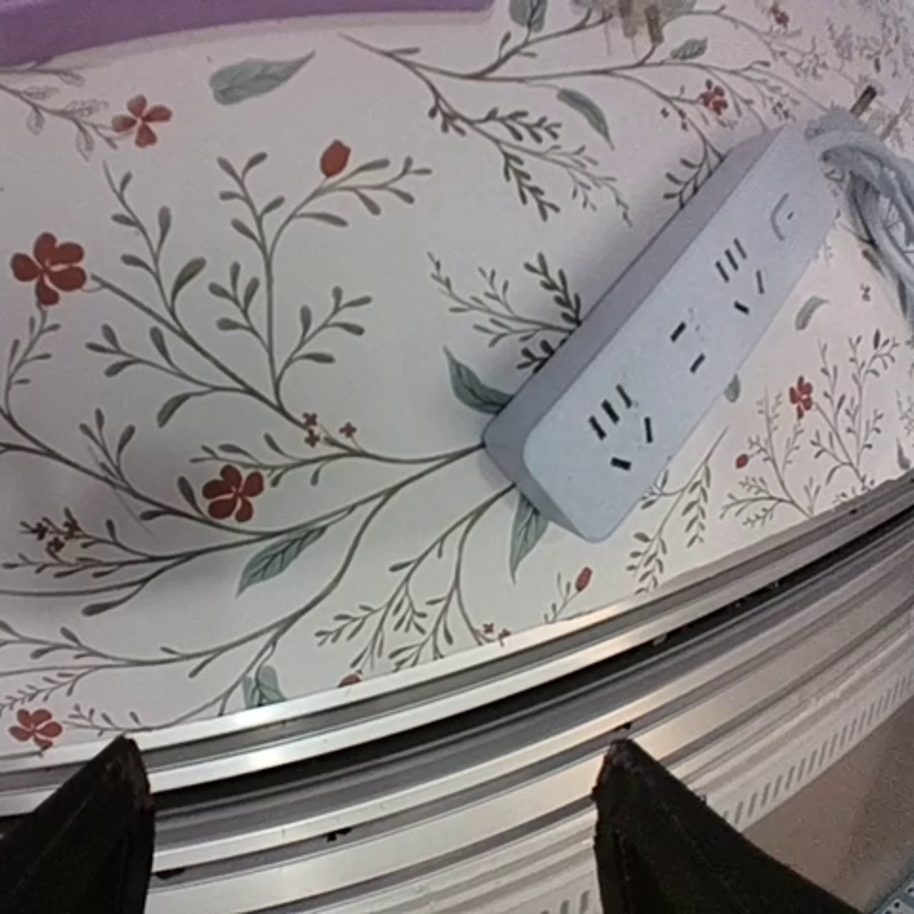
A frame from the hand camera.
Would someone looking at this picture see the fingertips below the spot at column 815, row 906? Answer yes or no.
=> No
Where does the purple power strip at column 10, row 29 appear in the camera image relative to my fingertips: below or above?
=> Above
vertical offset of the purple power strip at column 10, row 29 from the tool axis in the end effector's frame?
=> 12.9 centimetres up
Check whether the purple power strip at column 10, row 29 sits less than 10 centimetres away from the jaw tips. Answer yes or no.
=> No
